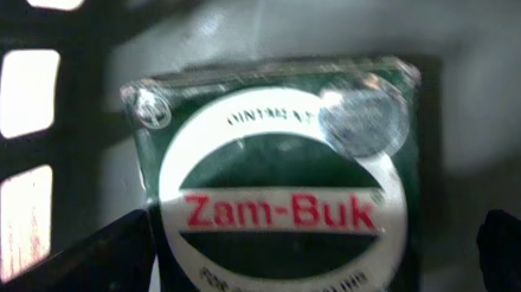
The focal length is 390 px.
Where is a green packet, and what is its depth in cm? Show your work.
Position in the image: (277, 143)
Edge pixels: (146, 187), (417, 182)
Apparent size = √((417 − 146)² + (187 − 182)²) = 271 px
Physical size ≈ 6.2 cm
Distance from the camera = focal length × physical size ÷ apparent size = 390 × 6.2 ÷ 271 = 8.9 cm
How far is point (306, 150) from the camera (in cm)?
8.4
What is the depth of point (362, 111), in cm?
8.2
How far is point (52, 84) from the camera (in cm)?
9.1
